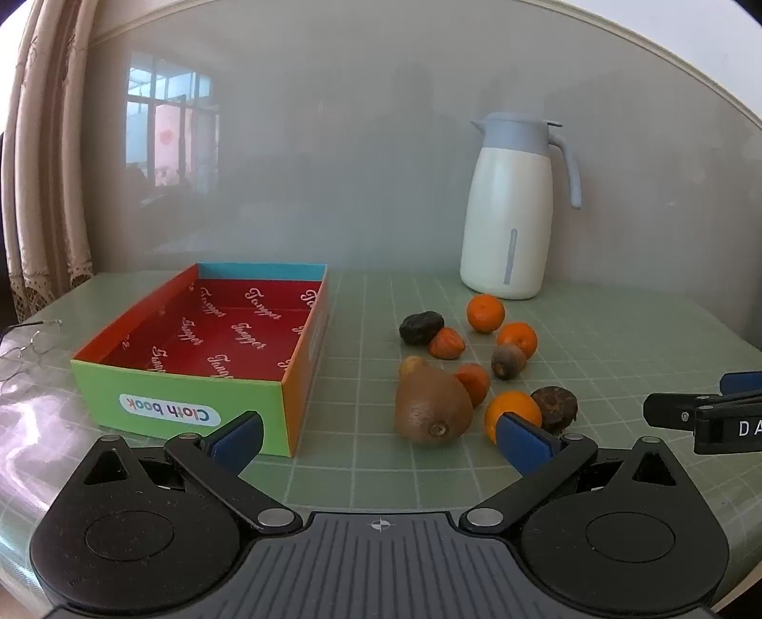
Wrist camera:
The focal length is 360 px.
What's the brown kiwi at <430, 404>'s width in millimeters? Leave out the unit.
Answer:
51
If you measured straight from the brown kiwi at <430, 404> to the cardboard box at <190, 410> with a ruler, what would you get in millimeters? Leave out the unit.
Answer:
148
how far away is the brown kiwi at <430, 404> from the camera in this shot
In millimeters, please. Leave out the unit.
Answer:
213
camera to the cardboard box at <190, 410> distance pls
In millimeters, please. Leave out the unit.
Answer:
192
